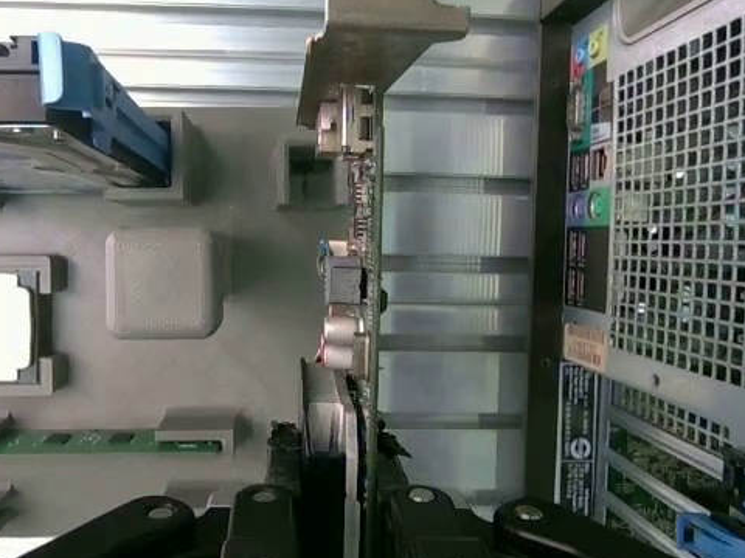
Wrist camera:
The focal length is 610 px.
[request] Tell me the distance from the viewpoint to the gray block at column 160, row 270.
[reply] about 0.156 m
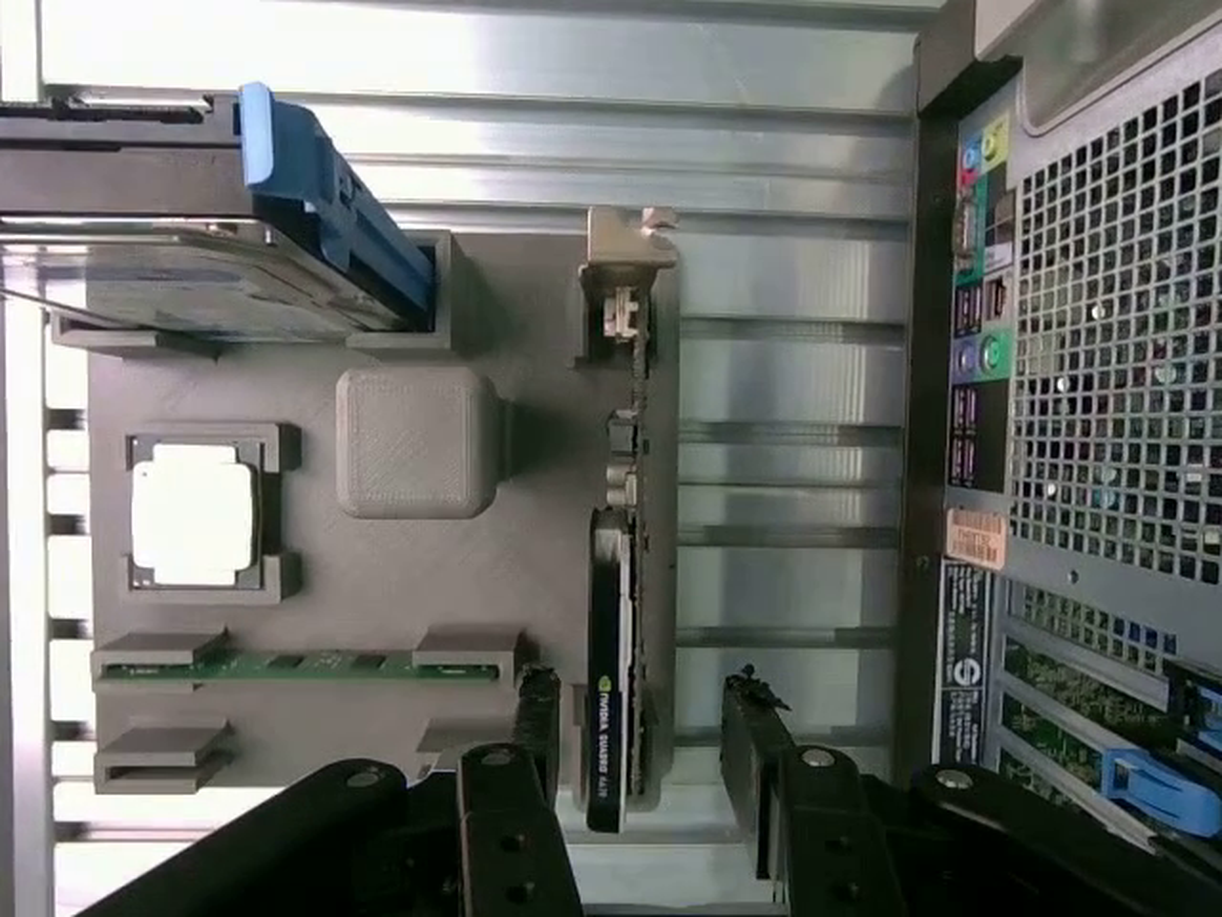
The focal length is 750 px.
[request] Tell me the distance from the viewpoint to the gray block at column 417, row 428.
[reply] about 0.140 m
